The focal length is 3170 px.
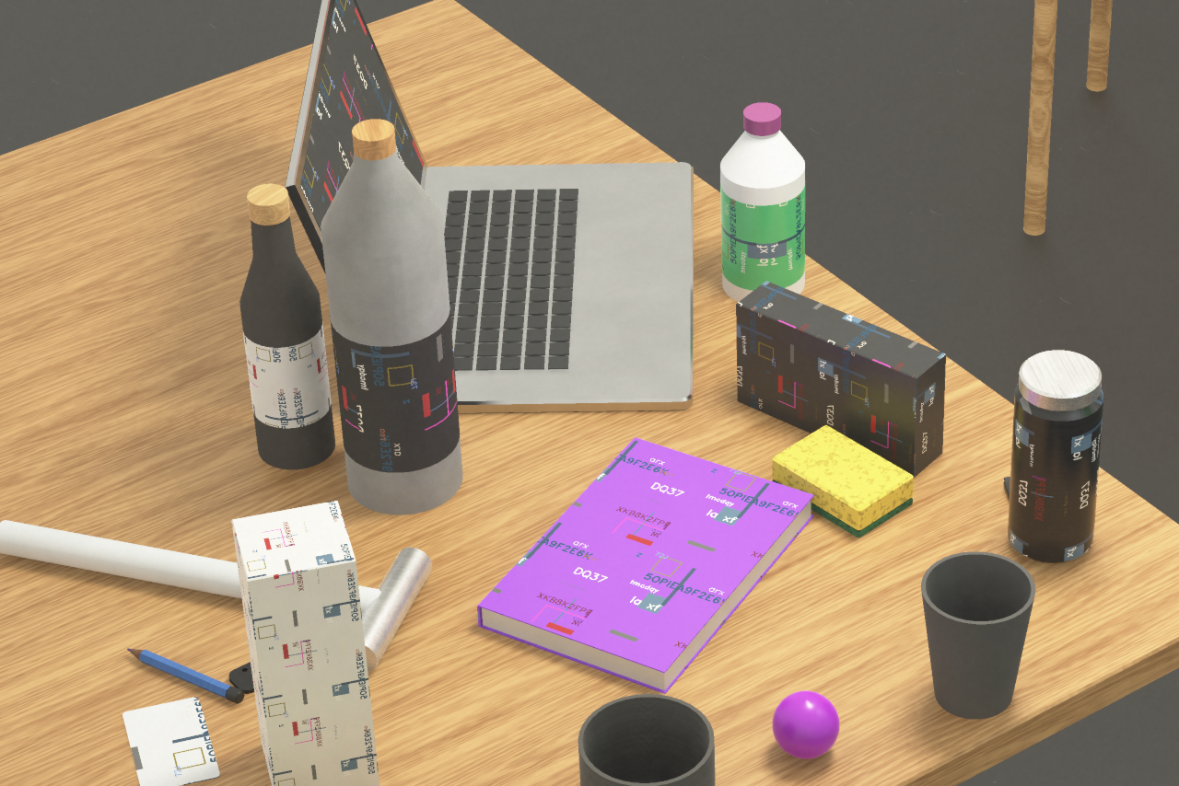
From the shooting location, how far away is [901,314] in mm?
4003

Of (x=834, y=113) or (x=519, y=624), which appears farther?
(x=834, y=113)

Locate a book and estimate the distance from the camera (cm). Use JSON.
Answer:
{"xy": [647, 564], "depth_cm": 229.0}

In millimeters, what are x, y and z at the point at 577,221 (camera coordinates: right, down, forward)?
(-10, -145, 2675)

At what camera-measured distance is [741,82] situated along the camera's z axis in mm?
4479

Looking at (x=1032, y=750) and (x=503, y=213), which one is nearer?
(x=503, y=213)

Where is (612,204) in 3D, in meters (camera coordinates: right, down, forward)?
(0.020, -0.160, 2.694)

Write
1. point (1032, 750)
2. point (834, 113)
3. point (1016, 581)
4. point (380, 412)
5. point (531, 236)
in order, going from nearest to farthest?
1. point (1016, 581)
2. point (380, 412)
3. point (531, 236)
4. point (1032, 750)
5. point (834, 113)

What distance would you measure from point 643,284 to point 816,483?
0.32 m

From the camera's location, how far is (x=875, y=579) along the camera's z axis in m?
2.30

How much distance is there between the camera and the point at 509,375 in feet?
8.20

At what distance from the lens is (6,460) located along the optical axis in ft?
8.05

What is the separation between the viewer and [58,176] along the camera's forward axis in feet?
9.15

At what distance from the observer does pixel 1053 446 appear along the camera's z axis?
2235 millimetres

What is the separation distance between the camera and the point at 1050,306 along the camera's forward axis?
400.3 cm

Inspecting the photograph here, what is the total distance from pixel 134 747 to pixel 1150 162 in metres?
2.41

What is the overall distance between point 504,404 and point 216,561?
11.35 inches

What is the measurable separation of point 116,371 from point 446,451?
331 mm
